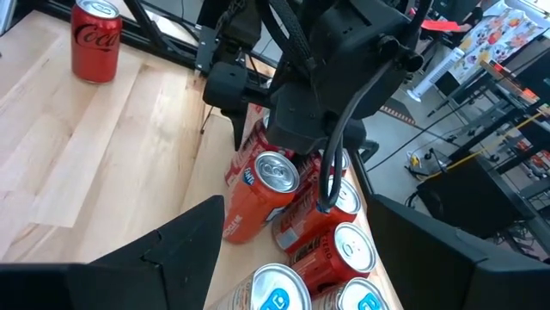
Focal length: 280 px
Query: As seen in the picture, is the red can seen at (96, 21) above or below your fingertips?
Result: above
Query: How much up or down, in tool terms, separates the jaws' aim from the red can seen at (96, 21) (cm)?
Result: 10.0 up
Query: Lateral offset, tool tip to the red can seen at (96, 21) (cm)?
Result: 26.6 left
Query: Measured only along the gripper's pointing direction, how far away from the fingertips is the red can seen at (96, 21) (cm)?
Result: 34.4
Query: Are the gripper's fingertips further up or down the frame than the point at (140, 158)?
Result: down
